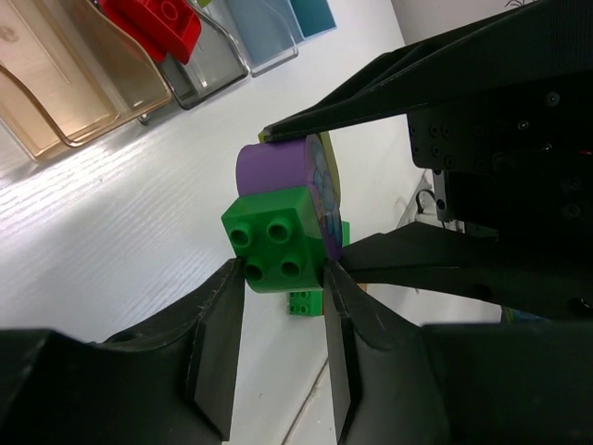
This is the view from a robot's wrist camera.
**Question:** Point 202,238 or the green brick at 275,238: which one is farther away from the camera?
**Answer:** point 202,238

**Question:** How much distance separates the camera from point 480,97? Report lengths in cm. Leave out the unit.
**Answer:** 14.8

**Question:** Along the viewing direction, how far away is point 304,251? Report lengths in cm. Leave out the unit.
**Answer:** 14.0

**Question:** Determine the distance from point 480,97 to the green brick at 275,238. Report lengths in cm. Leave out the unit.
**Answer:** 10.1

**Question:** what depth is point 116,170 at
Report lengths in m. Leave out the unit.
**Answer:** 0.277

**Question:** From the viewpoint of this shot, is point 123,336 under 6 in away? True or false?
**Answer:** True.

